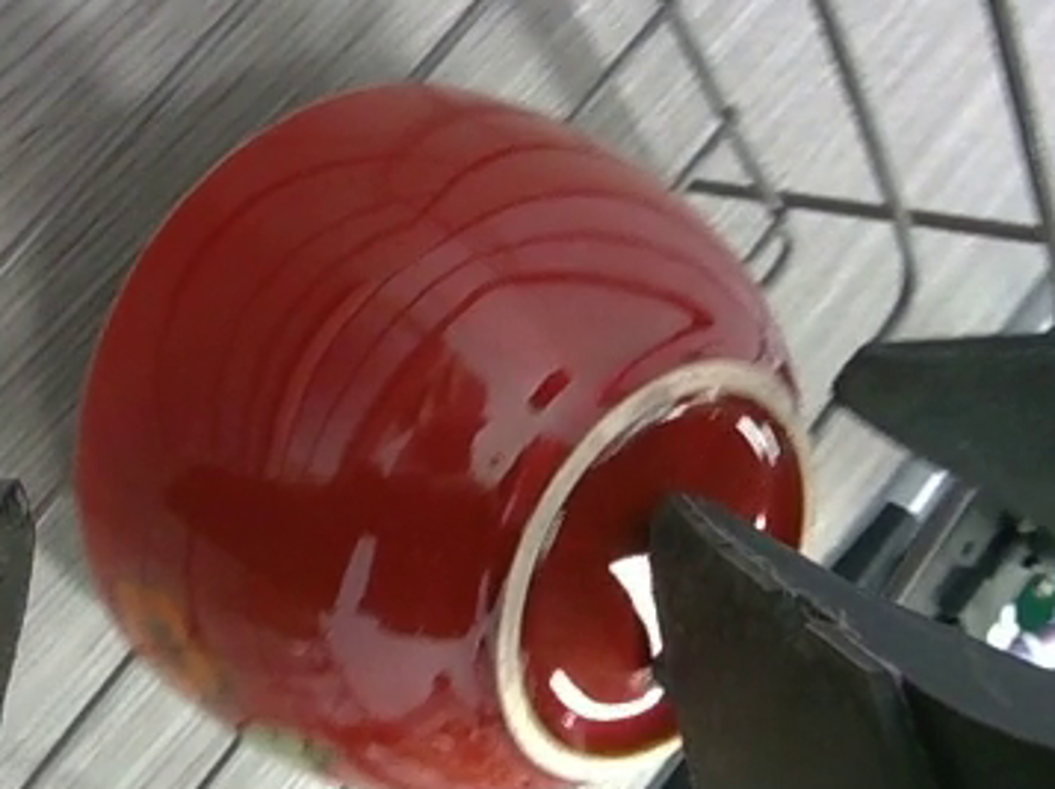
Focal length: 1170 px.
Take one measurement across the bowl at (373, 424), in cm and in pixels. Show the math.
Real size ≈ 9.5 cm
Edges: (257, 740), (619, 161)
Size in the image = √((619 − 257)² + (740 − 161)²) = 683 px
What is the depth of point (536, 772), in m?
0.147
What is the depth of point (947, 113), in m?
0.320
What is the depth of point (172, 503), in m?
0.150
